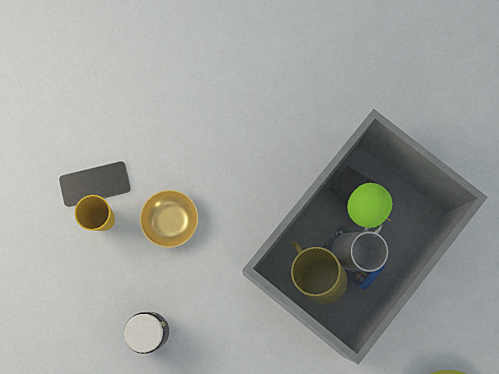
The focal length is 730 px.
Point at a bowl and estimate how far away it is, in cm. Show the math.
Pixel: (168, 218)
Edge pixels: (139, 218), (197, 218)
Apparent span = 197 - 139 = 58 px
Physical span ≈ 11.8 cm
Depth = focal length * physical span / apparent span = 730 * 11.8 / 58 = 148.5 cm
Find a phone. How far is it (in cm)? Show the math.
Pixel: (95, 182)
Edge pixels: (62, 191), (127, 176)
Apparent span = sqrt((127 - 62)^2 + (191 - 176)^2) = 67 px
Physical span ≈ 13.9 cm
Depth = focal length * physical span / apparent span = 730 * 13.9 / 67 = 151.4 cm
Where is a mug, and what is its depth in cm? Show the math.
Pixel: (363, 250)
Edge pixels: (337, 257), (386, 245)
Apparent span = sqrt((386 - 337)^2 + (257 - 245)^2) = 50 px
Physical span ≈ 9.5 cm
Depth = focal length * physical span / apparent span = 730 * 9.5 / 50 = 138.7 cm
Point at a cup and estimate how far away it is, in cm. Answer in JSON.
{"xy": [94, 213], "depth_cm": 152.9}
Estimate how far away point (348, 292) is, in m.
1.506
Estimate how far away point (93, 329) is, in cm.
149.5
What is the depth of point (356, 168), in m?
1.548
